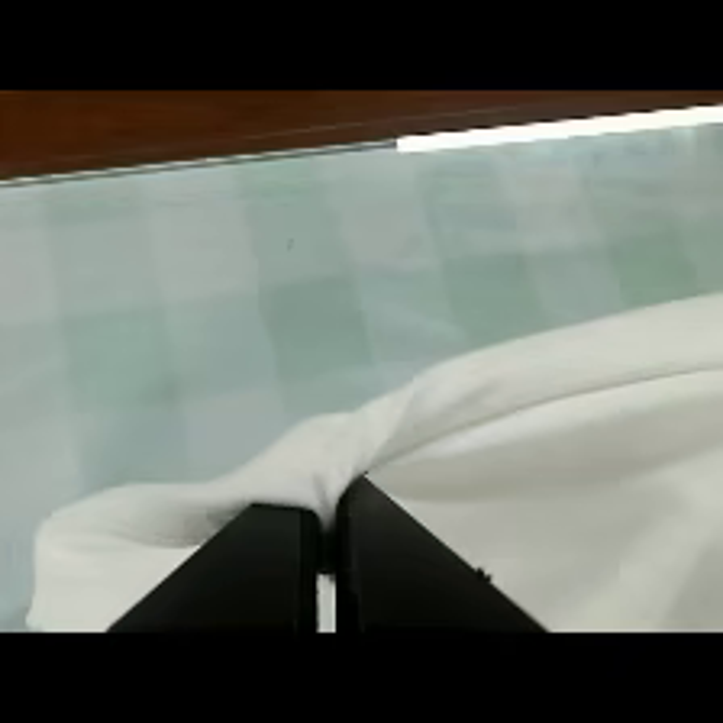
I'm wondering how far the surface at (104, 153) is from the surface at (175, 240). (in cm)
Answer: 4.7 cm.
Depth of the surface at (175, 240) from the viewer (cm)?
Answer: 30.6 cm.
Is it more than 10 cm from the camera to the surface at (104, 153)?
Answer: Yes.
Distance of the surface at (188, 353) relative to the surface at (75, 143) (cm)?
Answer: 9.9 cm.
